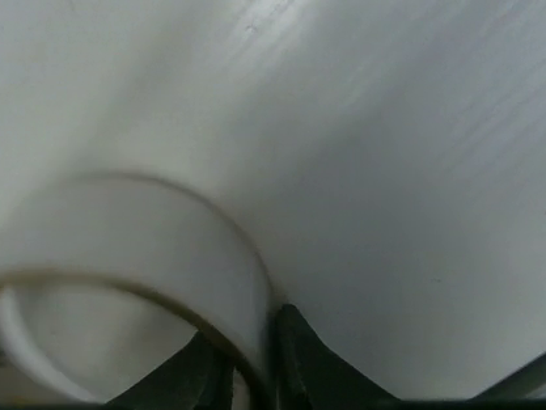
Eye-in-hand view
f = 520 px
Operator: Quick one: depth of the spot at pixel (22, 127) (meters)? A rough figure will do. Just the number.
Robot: 0.13
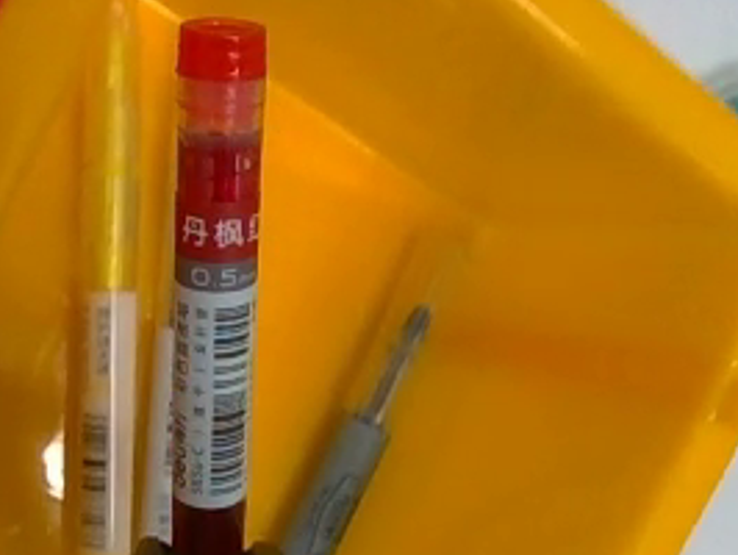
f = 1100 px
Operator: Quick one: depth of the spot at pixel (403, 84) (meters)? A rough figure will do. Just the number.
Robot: 0.19
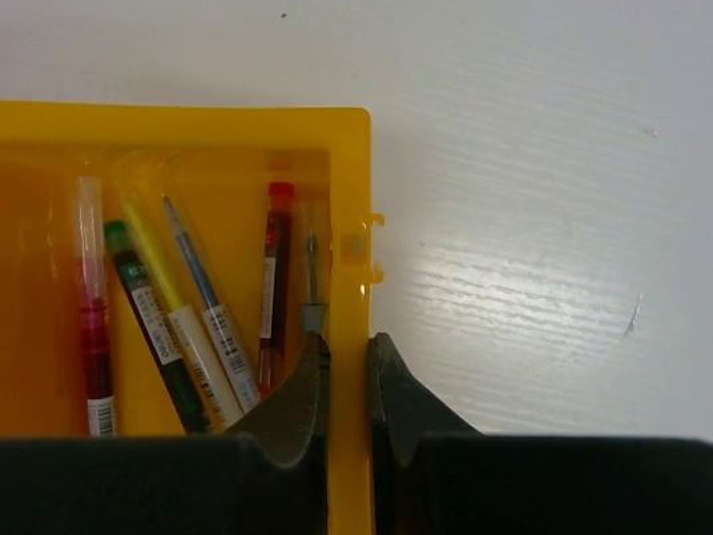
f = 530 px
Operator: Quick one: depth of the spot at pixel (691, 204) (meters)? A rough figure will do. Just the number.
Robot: 0.20
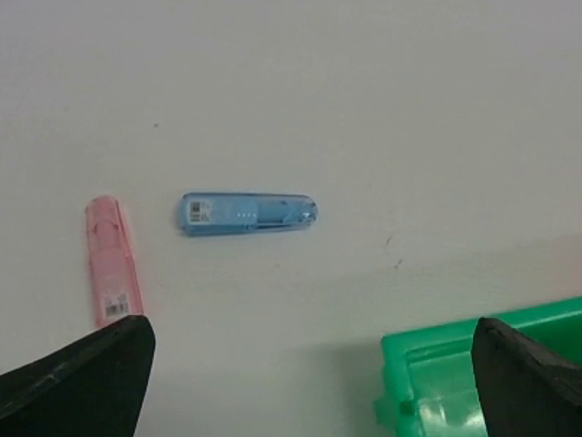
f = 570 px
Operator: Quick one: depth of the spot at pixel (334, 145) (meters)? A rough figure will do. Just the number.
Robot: 0.38
